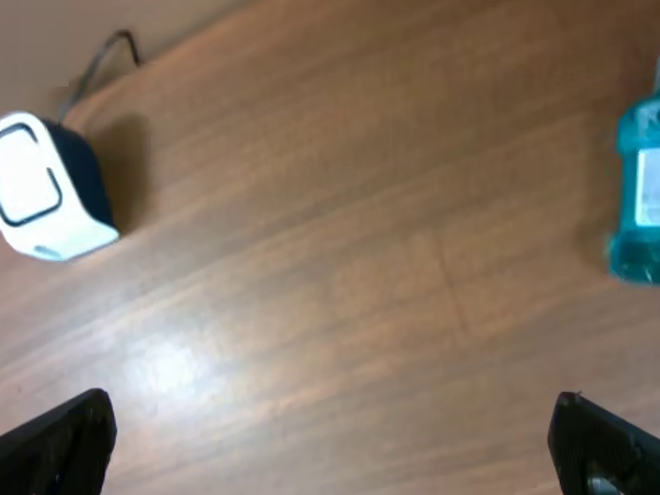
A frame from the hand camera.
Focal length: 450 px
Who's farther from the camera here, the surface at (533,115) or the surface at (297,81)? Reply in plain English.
Out of the surface at (533,115) and the surface at (297,81), the one further from the camera is the surface at (297,81).
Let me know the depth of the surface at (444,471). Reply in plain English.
The distance between the lens and the surface at (444,471) is 36.5 centimetres.
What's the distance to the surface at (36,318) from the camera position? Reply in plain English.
Relative to the camera, the surface at (36,318) sits at a depth of 48.0 centimetres.
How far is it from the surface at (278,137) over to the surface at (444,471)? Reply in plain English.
The Euclidean distance from the surface at (278,137) to the surface at (444,471) measures 32.9 centimetres.
